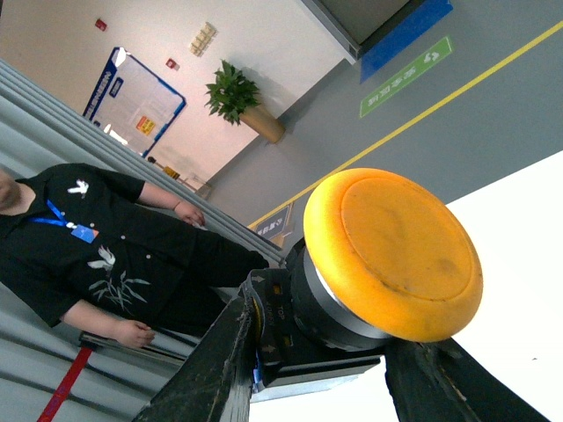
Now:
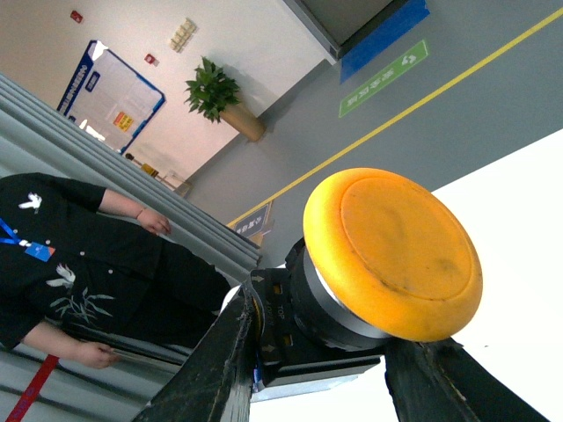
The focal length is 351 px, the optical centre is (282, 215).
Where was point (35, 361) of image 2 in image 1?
[67, 361]
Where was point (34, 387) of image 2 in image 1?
[65, 385]
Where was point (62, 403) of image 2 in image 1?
[91, 402]
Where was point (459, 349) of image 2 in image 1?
on the gripper
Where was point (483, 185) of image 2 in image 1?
[519, 189]
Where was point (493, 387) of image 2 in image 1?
on the gripper
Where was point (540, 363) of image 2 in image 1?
out of view
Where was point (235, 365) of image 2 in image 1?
on the gripper
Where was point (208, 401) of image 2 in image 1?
on the gripper
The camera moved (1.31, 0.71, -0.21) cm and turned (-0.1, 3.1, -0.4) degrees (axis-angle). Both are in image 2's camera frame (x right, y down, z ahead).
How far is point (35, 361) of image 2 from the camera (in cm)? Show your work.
Match in image 1: (67, 361)
Lens distortion: small
Corrected for the turn = (67, 361) rotated by (0.1, -3.1, 0.4) degrees = (39, 364)
Parallax in x = 39 − 35 = 4 px, too small to triangulate
Depth ≈ 131.8 cm
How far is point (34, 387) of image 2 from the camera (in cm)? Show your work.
Match in image 1: (65, 385)
Lens distortion: small
Corrected for the turn = (65, 385) rotated by (0.1, -3.1, 0.4) degrees = (37, 389)
Parallax in x = 37 − 34 = 3 px, too small to triangulate
Depth ≈ 128.6 cm
